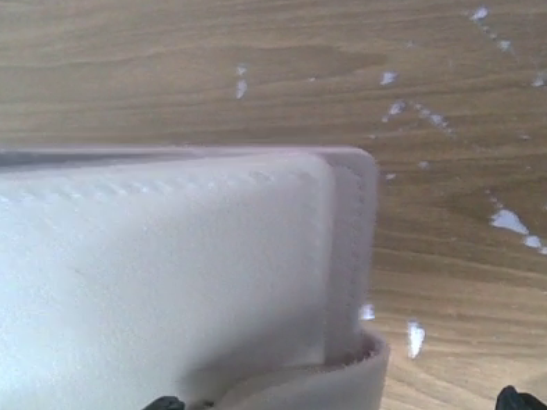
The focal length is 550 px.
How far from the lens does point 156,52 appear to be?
13.24 inches

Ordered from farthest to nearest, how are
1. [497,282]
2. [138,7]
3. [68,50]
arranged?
[68,50]
[138,7]
[497,282]

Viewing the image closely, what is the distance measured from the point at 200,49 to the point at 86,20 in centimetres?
11.4

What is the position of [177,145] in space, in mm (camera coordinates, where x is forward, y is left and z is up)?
(313, 53, 33)

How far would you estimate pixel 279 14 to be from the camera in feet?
0.924

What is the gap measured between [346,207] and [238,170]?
0.82 inches

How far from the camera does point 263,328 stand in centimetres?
9.2

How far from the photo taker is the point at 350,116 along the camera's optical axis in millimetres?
247

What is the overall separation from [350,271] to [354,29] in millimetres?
184

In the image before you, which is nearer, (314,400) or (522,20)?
(314,400)

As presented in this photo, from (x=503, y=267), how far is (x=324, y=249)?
0.434ft

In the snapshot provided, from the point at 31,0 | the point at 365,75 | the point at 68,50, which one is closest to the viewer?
the point at 365,75

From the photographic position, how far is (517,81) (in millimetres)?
203

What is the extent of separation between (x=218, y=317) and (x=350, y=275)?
2.4 centimetres

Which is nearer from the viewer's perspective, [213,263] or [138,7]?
[213,263]

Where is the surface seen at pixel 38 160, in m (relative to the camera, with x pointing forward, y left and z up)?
(0.082, 0.033, 0.006)

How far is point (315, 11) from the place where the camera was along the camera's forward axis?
26.8cm

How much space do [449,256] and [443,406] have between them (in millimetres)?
59

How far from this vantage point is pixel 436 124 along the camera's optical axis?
0.221 metres

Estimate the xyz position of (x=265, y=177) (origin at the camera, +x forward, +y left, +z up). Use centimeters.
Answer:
(8.1, 0.1, 0.4)

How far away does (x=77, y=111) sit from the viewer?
1.230ft

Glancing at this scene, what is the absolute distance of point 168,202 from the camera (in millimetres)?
80
